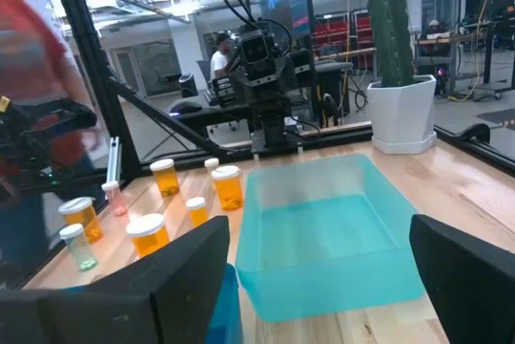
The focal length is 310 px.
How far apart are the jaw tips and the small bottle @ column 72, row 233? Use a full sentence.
The separation between the fingertips and the small bottle @ column 72, row 233 measures 16.9 inches.
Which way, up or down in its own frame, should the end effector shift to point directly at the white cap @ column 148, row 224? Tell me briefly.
The gripper should go down.
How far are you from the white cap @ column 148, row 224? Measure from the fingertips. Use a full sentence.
From the fingertips, the distance to the white cap @ column 148, row 224 comes to 13.0 inches.
